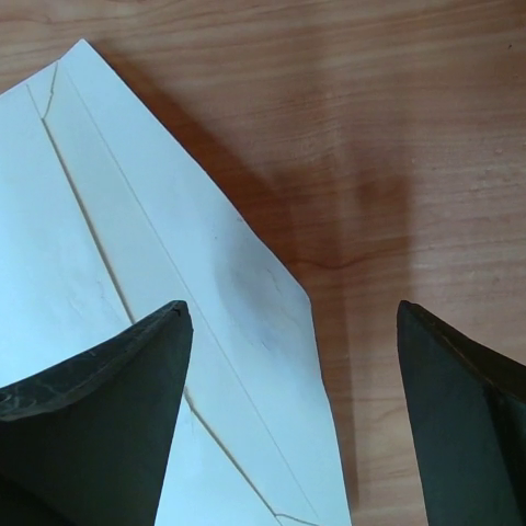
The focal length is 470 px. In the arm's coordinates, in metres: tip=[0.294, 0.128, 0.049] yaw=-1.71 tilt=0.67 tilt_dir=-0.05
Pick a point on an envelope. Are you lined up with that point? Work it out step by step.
Envelope: at (47, 221)
Going straight down, the gripper lands at: (285, 287)
Gap right in the image ≈ -0.094 m
Gap up in the image ≈ 0.025 m
Image right, in the arm's axes = (cos(yaw), sin(yaw)) = (cos(-1.71), sin(-1.71)) = (-0.139, -0.990)
Image up, in the arm's axes = (-sin(yaw), cos(yaw)) = (0.990, -0.139)
Move = gap right · image right + gap up · image up = -0.094 · (-0.139, -0.990) + 0.025 · (0.990, -0.139) = (0.038, 0.090) m
Target = tip + move = (0.294, 0.128) + (0.038, 0.090) = (0.332, 0.218) m
Length of the move = √(0.038² + 0.090²) = 0.098 m
Lined up (within 0.02 m)? 0.098 ≥ 0.02, so no
